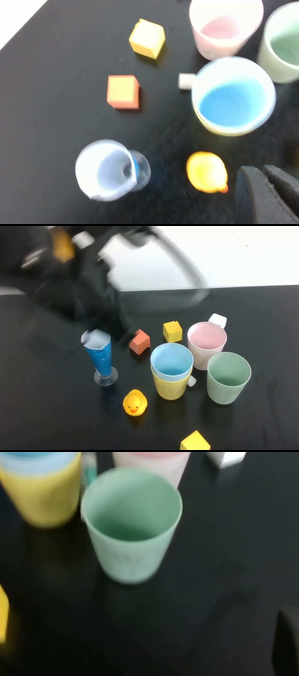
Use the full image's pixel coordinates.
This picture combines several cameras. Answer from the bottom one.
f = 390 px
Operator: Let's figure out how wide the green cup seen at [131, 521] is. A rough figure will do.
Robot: I'd put it at 8 centimeters.
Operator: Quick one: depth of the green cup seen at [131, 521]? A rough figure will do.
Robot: Its depth is about 38 centimeters.
